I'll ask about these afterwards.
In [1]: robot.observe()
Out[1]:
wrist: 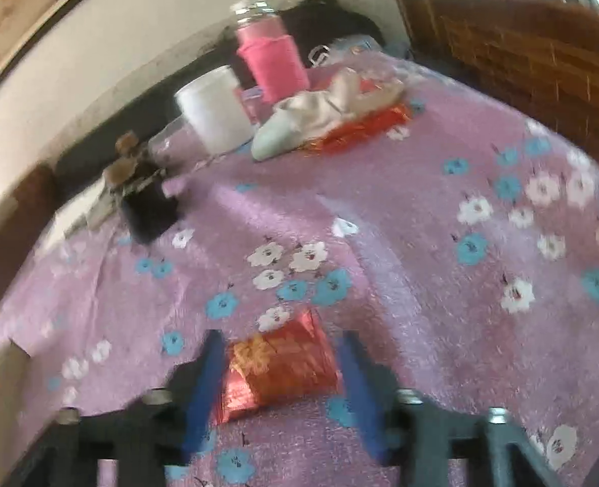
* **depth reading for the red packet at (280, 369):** 14.4 cm.
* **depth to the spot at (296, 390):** 14.2 cm.
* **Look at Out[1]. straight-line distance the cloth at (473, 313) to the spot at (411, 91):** 24.9 cm.
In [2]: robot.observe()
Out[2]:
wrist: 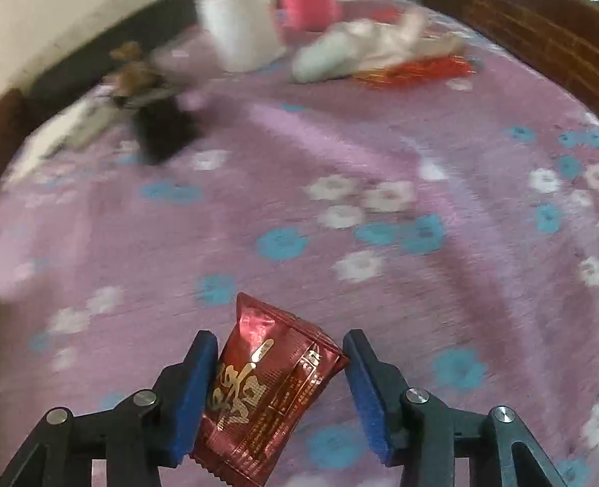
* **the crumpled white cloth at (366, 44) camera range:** 22.7 cm.
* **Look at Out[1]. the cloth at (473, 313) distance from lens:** 13.9 cm.
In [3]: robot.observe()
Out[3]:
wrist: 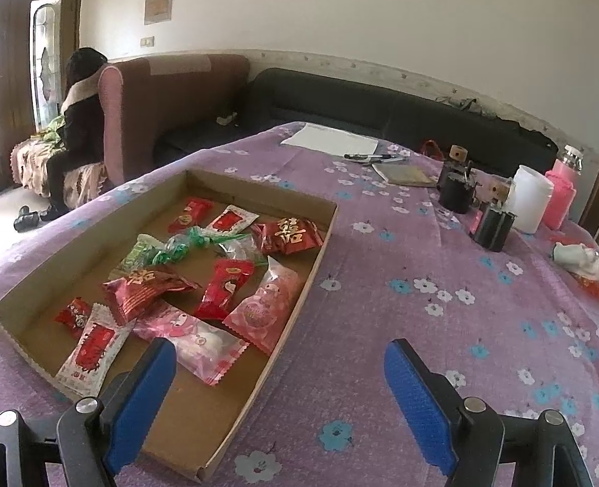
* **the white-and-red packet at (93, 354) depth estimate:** 16.6 cm.
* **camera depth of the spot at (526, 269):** 36.0 cm.
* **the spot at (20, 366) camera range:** 14.4 cm.
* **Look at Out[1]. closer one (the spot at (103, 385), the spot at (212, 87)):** The spot at (103, 385).
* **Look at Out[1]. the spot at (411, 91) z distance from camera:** 28.9 cm.
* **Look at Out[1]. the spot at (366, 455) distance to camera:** 11.1 cm.
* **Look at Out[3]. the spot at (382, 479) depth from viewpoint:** 14.4 cm.
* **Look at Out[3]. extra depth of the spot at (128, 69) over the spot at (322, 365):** 81.6 cm.
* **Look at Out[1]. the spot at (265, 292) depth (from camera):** 20.2 cm.
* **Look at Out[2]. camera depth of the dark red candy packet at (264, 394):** 9.1 cm.
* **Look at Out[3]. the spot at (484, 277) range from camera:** 33.4 cm.
